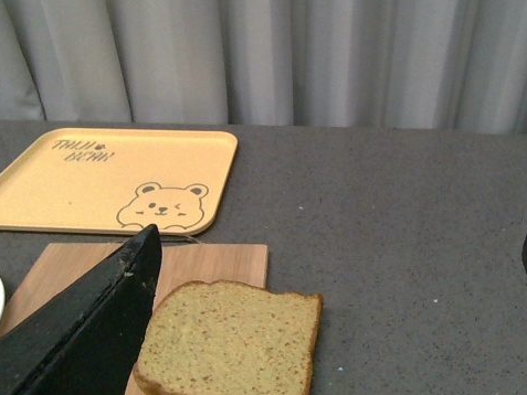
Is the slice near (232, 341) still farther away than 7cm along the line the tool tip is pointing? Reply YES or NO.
YES.
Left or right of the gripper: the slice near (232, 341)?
left
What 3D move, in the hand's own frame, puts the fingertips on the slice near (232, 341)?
6.2cm to the left, then 26.0cm down, then 15.5cm forward.
